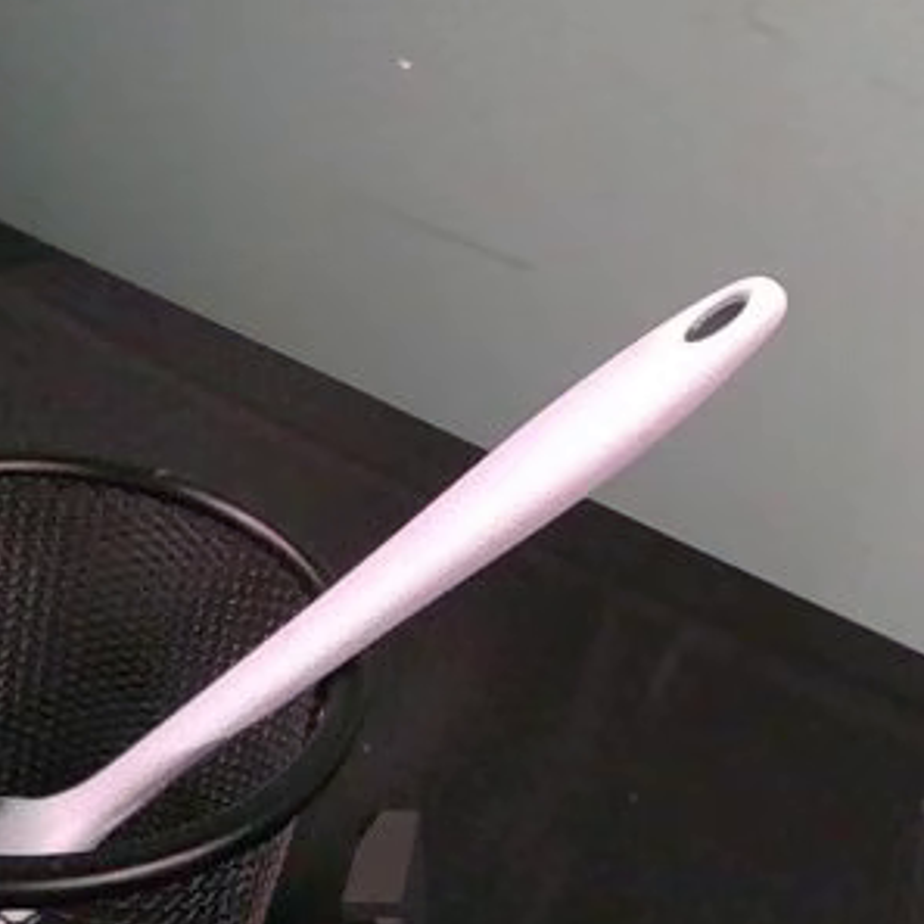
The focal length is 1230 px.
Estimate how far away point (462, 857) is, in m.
0.299
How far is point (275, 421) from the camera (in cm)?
41.6
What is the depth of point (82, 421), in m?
0.389
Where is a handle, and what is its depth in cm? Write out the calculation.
Pixel: (626, 406)
Endpoints: (77, 818), (781, 290)
Apparent size = sqrt((781 - 77)^2 + (818 - 290)^2) = 880 px
True size: about 13.3 cm
Depth = focal length * true size / apparent size = 1230 * 13.3 / 880 = 18.6 cm
